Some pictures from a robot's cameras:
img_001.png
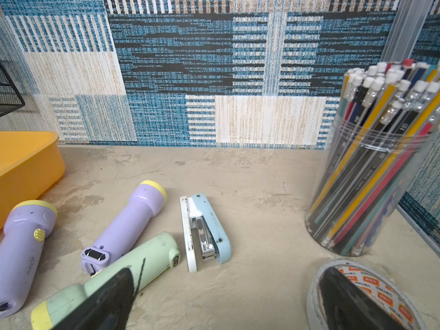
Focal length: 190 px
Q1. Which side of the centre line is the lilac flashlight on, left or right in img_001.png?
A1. left

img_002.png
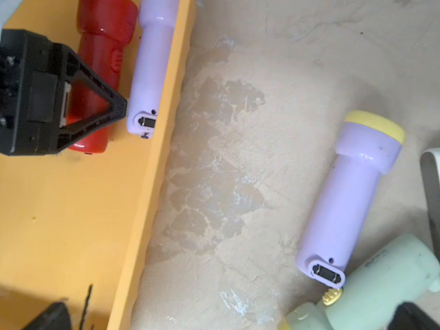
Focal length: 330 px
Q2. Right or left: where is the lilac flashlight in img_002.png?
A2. right

